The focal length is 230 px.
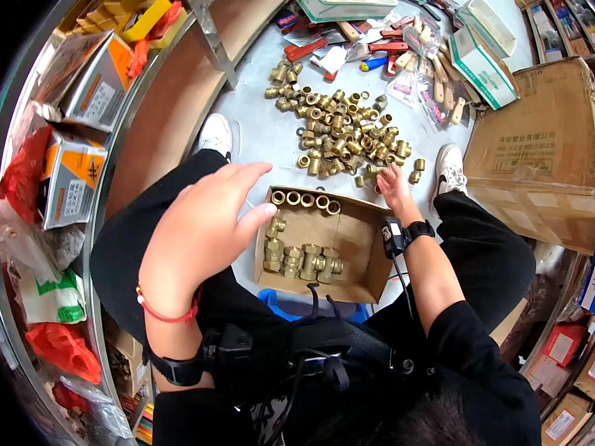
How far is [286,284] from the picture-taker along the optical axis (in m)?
0.544

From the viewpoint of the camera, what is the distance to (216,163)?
48.6 centimetres

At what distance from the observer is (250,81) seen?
527 millimetres

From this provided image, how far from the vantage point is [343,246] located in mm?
606

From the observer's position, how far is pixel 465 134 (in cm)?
56.3

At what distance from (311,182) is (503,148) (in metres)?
0.557

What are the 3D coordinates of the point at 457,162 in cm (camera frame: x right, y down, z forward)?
(46.0, -18.2, 52.8)

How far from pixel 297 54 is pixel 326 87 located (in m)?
0.126

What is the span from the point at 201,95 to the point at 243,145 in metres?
0.176

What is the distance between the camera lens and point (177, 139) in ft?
1.434

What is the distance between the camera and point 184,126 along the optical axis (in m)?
0.435

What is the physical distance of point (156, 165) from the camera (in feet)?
1.457

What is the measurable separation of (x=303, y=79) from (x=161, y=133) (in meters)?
0.394

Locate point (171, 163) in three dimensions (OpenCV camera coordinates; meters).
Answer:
(-0.281, -0.131, 0.439)

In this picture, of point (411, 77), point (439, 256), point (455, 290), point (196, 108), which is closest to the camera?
point (455, 290)

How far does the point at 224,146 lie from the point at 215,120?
0.269 feet

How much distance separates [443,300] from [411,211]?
0.207m

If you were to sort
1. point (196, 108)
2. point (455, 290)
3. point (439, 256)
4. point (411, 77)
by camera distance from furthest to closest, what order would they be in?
point (411, 77) → point (196, 108) → point (439, 256) → point (455, 290)

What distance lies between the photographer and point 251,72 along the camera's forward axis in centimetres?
52.3

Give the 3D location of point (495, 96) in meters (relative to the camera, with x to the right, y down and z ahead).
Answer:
(0.562, -0.382, 0.396)

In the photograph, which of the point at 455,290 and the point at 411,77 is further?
the point at 411,77

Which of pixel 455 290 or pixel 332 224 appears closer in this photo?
pixel 455 290
